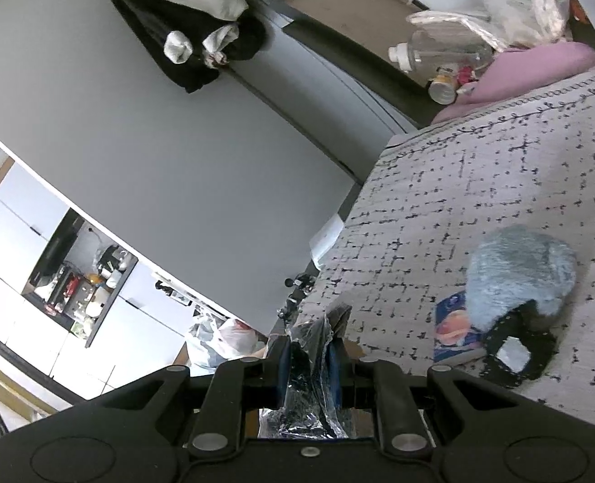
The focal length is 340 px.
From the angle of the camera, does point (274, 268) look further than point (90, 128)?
Yes

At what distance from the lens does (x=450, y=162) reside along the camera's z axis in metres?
0.44

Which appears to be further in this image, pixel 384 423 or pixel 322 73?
pixel 322 73

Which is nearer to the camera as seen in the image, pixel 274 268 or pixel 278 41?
pixel 278 41

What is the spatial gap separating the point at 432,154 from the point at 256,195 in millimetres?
1062

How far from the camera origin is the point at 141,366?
88.19 inches

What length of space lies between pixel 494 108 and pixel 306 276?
3.507ft

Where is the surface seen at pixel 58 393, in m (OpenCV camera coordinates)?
(-2.090, 1.265, 2.167)

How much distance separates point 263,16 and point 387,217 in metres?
1.01

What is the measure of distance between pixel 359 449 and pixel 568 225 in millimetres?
300

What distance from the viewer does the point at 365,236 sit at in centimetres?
51.7

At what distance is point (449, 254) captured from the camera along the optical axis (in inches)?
14.05

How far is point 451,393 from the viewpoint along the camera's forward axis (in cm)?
6.9

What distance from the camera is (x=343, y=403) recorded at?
91 millimetres

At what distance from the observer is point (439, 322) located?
29.2 centimetres

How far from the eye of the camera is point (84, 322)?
7.001 ft

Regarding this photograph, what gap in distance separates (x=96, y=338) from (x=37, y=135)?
5.309ft

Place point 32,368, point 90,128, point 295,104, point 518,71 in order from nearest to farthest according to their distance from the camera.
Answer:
point 518,71 < point 90,128 < point 295,104 < point 32,368

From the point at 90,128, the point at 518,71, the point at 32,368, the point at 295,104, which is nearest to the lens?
the point at 518,71

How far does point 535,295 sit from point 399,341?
17.7 centimetres

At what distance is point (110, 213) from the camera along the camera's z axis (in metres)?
1.18

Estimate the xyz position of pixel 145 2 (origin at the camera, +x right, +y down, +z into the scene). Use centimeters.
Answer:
(-56.6, -88.9, 92.6)

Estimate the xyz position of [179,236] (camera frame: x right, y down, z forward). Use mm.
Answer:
(-471, -26, 1305)
